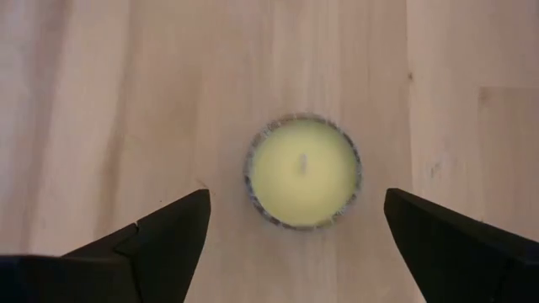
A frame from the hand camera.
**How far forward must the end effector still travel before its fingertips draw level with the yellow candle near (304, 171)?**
3.6 cm

